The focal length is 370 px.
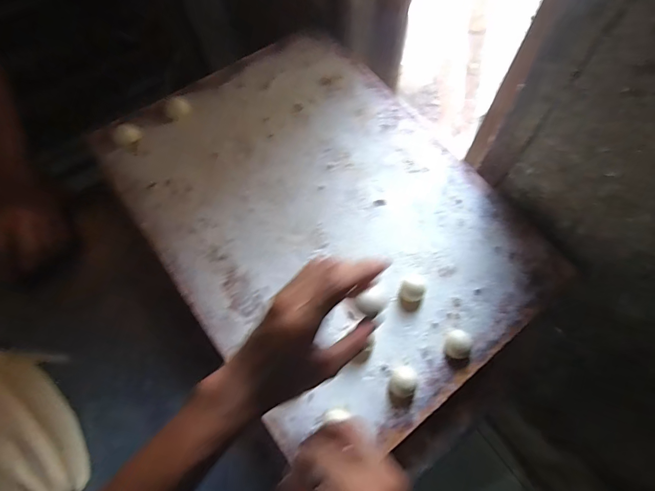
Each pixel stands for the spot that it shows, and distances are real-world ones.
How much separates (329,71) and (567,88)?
1.264ft

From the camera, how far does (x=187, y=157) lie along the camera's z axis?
1.894ft

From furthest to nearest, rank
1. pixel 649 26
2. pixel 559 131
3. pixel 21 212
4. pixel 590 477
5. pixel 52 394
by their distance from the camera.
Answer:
pixel 590 477
pixel 21 212
pixel 52 394
pixel 559 131
pixel 649 26

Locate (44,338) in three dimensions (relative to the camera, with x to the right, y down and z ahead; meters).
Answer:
(-0.380, 0.126, 0.545)

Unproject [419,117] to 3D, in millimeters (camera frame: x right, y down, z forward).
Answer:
(205, -283, 797)

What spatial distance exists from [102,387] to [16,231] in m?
0.245

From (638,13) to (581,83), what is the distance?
0.075 meters

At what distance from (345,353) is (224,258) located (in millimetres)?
263

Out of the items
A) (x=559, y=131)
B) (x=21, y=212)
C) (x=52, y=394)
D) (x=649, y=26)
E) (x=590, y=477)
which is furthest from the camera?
(x=590, y=477)

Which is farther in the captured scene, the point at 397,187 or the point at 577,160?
the point at 397,187

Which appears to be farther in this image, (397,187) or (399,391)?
(397,187)

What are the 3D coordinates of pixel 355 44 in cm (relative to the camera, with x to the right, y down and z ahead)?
(5.4, -37.2, 67.9)

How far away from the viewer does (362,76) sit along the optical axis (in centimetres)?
62.5

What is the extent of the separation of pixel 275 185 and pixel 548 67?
14.63 inches

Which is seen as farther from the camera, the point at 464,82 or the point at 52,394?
the point at 464,82

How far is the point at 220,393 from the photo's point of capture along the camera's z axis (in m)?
0.289

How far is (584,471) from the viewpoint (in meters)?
0.997

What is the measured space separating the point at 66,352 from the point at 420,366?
47.2cm

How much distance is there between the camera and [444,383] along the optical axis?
42.6 cm

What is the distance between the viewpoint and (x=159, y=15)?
1.051 m

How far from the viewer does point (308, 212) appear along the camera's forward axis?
0.526 m

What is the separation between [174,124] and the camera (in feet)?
1.959

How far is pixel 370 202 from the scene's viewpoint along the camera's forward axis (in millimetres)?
527
